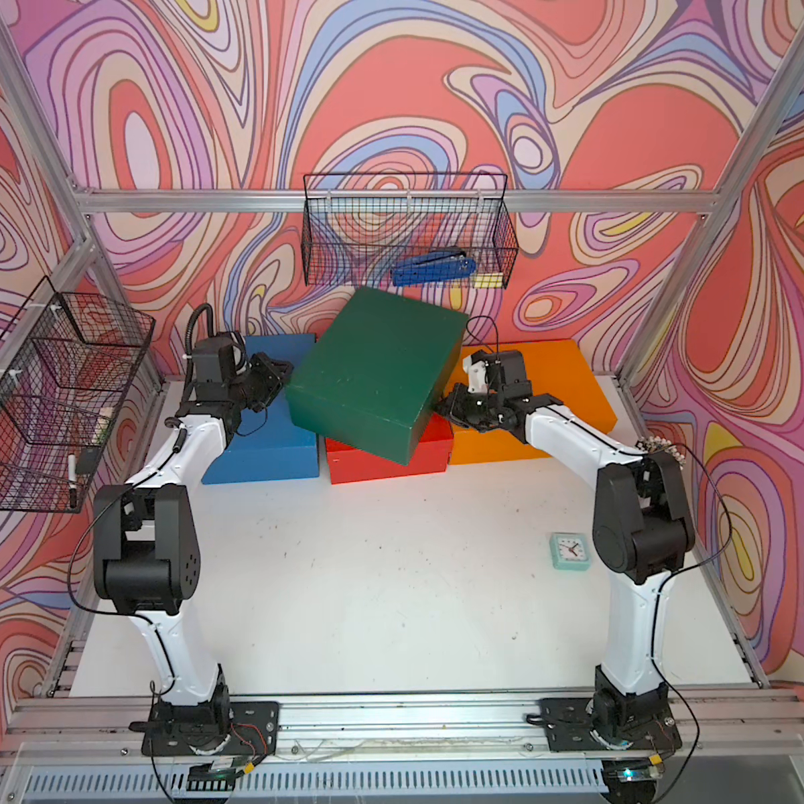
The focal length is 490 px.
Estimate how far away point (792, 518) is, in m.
0.77
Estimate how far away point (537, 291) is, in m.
1.09
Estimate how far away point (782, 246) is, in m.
0.79
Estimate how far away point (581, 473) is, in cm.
63.5
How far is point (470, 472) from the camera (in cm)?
105.0
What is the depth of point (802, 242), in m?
0.76
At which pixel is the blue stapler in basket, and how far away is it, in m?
(437, 266), 0.831 m
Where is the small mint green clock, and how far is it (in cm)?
(570, 555), 91.1 cm
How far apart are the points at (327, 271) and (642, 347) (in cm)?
76.8
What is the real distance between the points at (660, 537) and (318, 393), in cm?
56.4
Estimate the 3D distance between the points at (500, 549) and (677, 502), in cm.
41.8
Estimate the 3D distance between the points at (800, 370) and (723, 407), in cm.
17.5
